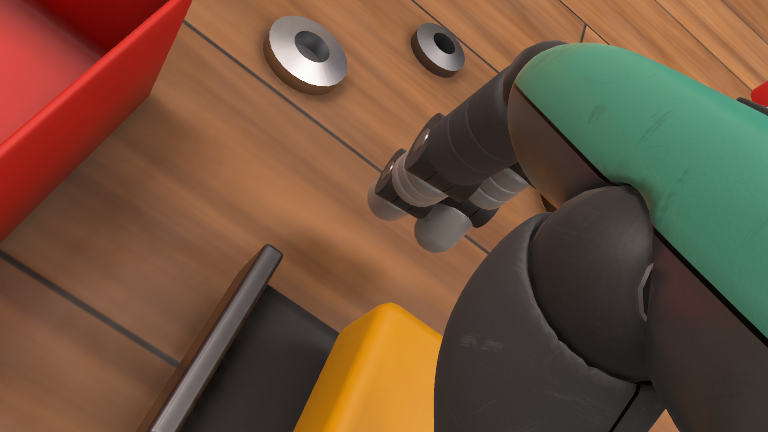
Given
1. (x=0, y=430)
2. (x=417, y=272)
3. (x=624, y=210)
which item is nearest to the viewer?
(x=624, y=210)

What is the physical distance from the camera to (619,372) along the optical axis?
0.10 meters

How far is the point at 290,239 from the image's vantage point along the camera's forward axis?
0.28 m

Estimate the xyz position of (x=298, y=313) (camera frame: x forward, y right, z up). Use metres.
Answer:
(0.237, -0.031, -0.036)

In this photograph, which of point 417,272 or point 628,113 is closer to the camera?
point 628,113

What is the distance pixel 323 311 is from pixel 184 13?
0.13 m

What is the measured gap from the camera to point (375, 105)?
35.2 cm

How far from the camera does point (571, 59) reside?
13.4 cm

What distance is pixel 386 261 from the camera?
0.31 metres

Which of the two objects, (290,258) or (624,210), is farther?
(290,258)

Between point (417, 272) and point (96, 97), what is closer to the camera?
point (96, 97)

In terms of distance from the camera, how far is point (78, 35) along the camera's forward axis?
266mm

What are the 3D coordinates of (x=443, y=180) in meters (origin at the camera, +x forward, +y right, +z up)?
(0.206, 0.019, 0.011)

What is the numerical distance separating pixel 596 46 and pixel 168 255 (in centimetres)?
17.8

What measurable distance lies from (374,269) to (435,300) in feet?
0.12

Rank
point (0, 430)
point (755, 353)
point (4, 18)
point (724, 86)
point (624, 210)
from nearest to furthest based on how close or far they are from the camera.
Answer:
point (755, 353), point (624, 210), point (0, 430), point (4, 18), point (724, 86)

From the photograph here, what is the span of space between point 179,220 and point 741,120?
21.2 cm

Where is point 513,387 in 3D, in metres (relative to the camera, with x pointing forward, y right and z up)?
(0.101, 0.020, -0.027)

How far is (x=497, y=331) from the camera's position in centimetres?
10.2

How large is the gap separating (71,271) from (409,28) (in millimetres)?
252

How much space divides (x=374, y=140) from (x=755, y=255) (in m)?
0.27

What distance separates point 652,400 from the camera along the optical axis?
9.7 cm

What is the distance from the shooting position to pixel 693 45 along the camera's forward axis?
64.1cm
